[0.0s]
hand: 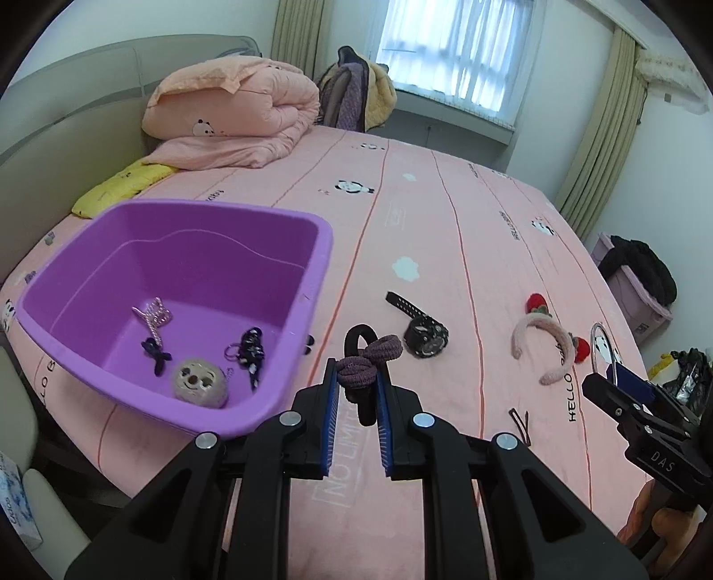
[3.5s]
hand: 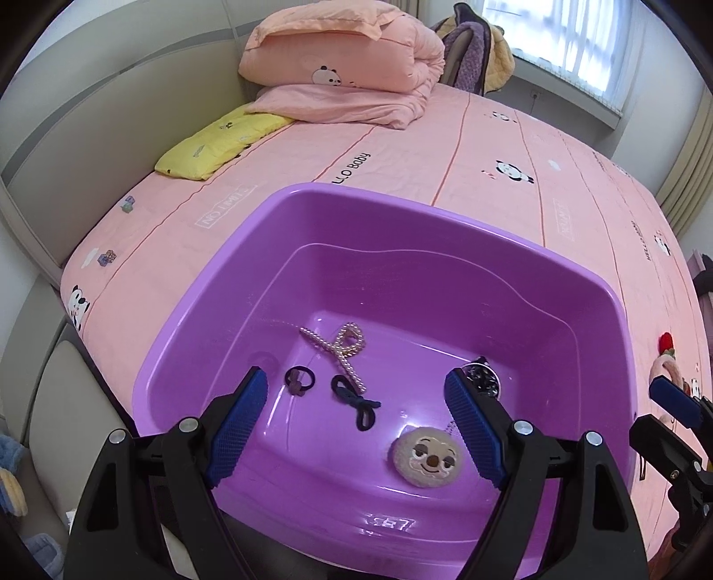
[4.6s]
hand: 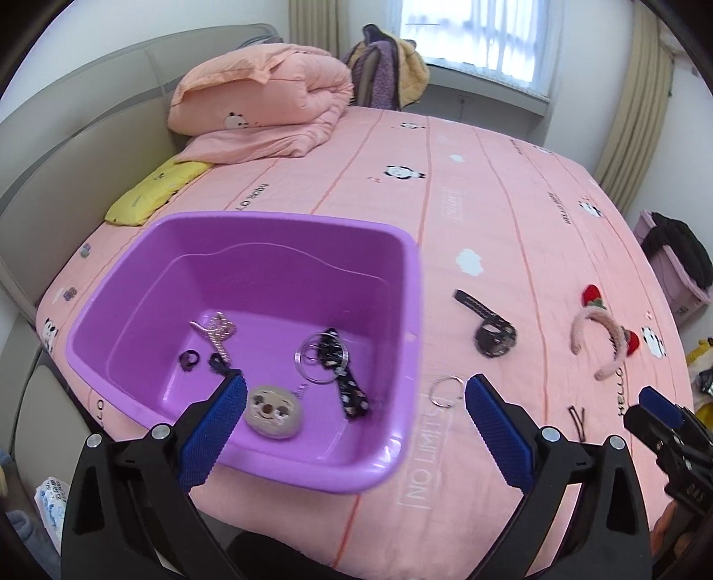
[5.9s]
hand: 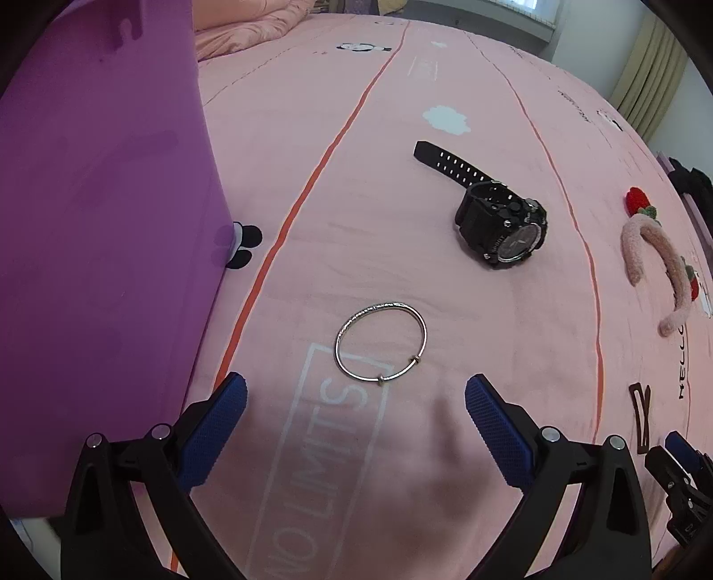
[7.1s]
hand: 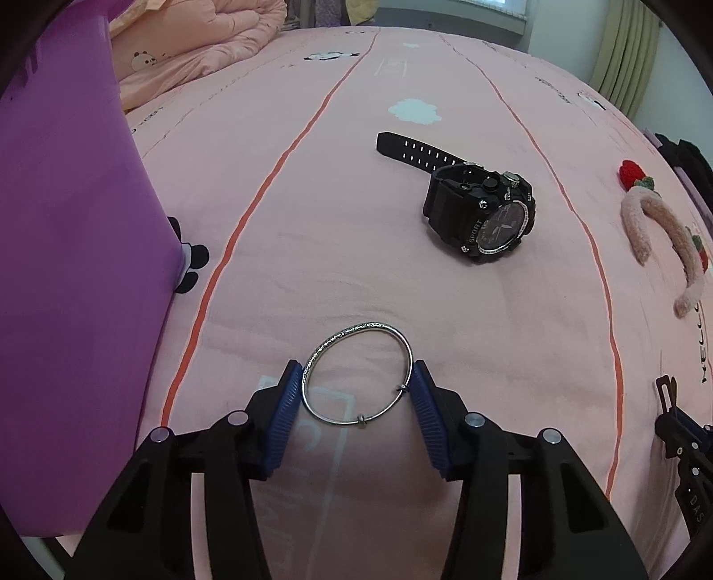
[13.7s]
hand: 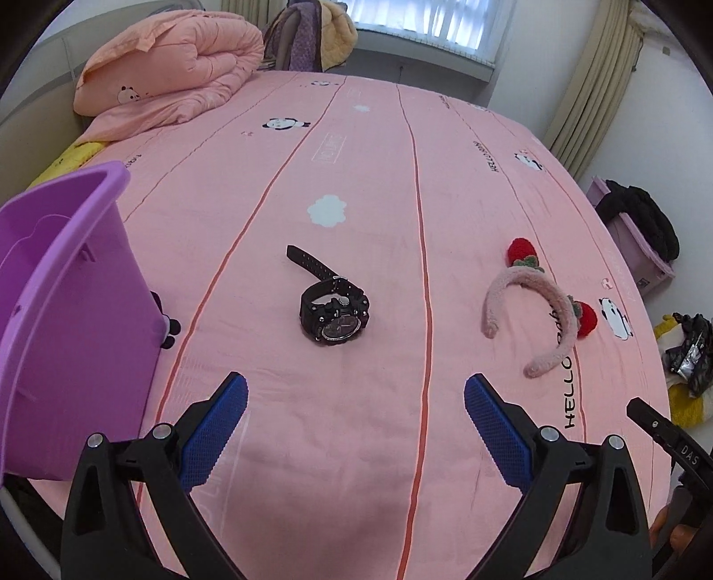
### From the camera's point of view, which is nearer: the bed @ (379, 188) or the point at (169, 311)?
The point at (169, 311).

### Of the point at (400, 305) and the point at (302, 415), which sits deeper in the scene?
The point at (400, 305).

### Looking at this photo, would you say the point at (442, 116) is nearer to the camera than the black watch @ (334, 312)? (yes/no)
No.

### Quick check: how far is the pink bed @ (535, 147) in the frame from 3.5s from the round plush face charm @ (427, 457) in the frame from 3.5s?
About 1072mm.

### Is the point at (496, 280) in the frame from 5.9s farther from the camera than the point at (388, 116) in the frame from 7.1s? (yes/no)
No.

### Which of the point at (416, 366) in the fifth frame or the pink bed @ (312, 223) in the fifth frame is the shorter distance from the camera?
The point at (416, 366) in the fifth frame.

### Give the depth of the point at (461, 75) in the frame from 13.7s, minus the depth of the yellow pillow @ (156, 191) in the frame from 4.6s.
1068mm.

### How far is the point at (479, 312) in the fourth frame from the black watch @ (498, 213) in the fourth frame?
About 64mm.

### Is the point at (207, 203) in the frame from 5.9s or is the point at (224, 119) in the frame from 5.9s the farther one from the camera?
The point at (224, 119) in the frame from 5.9s.

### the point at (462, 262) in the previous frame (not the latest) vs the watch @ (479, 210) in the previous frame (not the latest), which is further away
The point at (462, 262) in the previous frame (not the latest).

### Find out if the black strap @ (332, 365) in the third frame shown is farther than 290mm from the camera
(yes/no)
Yes.

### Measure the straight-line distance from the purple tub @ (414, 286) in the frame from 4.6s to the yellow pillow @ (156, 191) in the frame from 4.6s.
About 907mm.

